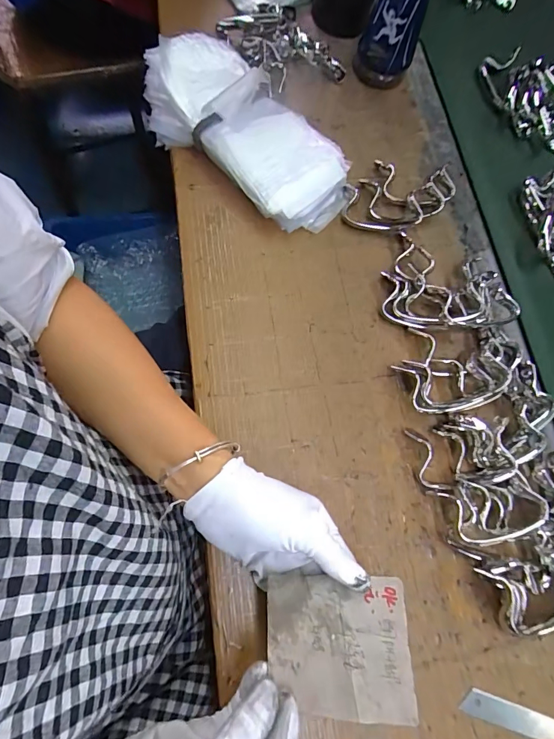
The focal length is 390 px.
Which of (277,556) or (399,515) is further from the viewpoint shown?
(399,515)

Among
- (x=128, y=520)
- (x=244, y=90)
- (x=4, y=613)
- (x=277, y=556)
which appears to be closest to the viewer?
(x=4, y=613)

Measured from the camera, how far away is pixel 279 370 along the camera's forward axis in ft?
1.251

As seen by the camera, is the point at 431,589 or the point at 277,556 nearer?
the point at 277,556

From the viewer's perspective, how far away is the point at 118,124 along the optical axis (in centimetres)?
139.2

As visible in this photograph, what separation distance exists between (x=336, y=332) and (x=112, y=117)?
140.3cm

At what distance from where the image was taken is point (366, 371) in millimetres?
392

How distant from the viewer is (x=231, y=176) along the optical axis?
17.06 inches

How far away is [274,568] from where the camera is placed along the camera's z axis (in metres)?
0.295

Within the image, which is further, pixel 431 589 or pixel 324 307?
pixel 324 307

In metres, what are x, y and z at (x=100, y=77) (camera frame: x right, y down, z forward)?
(-0.344, -0.569, 0.765)

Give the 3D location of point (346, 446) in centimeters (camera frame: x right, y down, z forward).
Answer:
(6.5, 7.2, 36.6)

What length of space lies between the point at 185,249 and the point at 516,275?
1.284 ft

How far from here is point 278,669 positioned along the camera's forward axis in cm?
26.8

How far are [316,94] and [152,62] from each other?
200 mm

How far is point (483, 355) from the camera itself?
380 mm

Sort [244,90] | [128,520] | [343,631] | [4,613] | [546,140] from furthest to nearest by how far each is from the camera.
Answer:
1. [546,140]
2. [244,90]
3. [343,631]
4. [128,520]
5. [4,613]

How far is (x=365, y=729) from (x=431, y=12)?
841 mm

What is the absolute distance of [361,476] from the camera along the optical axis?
35.9 centimetres

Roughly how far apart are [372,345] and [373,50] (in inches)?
14.69

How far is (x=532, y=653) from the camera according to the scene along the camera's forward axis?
1.090 feet

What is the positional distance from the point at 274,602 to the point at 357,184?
434 millimetres

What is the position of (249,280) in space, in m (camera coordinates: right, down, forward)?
(-0.028, -0.092, 0.405)
